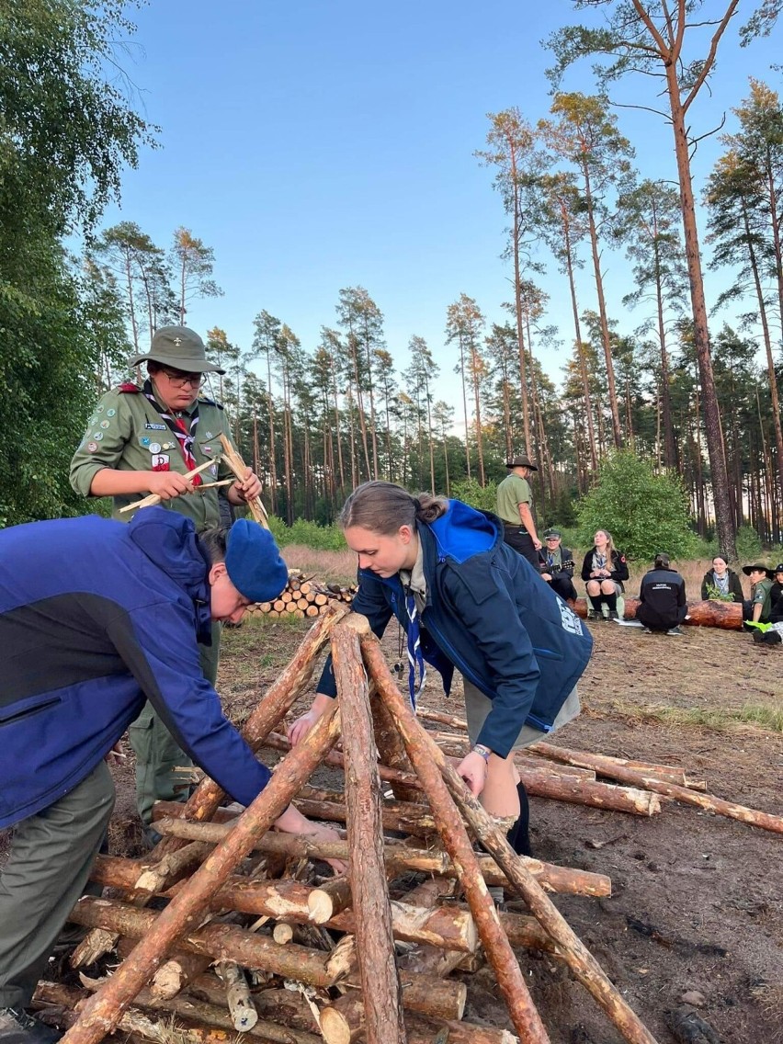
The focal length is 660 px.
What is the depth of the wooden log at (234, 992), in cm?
201.2
